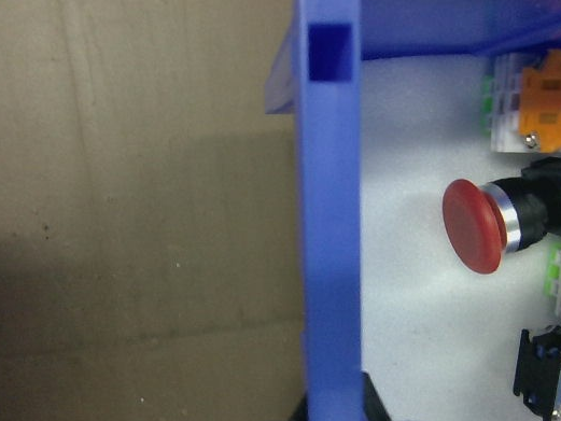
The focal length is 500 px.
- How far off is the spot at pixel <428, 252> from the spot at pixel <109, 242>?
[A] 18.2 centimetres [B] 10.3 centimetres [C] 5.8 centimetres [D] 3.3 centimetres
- [A]
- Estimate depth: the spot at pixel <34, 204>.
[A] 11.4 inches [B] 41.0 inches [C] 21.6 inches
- [A]
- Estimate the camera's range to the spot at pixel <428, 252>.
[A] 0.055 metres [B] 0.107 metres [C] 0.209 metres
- [C]
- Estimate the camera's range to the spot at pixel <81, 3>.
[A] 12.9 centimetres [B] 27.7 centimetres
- [B]
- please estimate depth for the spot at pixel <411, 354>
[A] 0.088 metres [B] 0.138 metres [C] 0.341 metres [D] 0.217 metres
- [D]
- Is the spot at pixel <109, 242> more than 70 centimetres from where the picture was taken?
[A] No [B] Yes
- [A]
